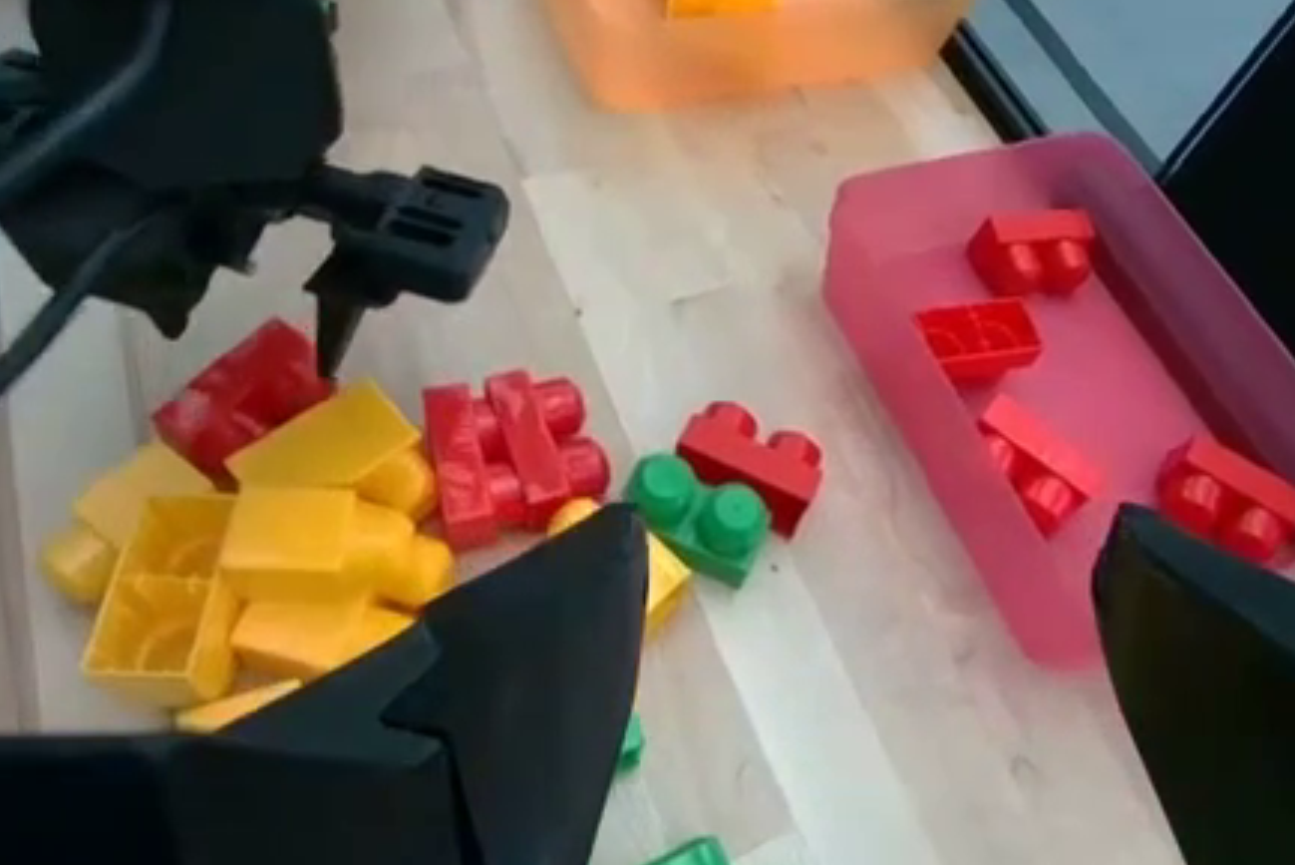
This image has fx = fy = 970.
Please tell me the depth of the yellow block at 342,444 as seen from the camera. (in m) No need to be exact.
It's about 0.38 meters away.

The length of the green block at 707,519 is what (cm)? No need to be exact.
around 6 centimeters

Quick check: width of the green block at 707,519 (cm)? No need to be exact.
I'd estimate 3 centimeters.

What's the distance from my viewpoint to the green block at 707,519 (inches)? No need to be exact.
Depth: 16 inches.

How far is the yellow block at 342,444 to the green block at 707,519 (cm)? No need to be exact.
Estimated: 15 centimeters.

